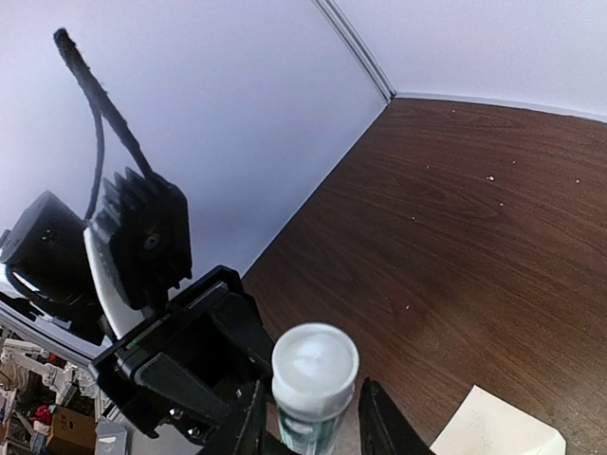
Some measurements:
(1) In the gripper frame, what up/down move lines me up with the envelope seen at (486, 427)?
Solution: 21.3 cm down
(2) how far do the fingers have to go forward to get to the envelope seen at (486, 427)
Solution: 8.9 cm
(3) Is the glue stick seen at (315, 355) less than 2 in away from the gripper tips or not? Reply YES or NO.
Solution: YES
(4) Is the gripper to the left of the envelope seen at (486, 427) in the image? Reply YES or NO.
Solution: YES
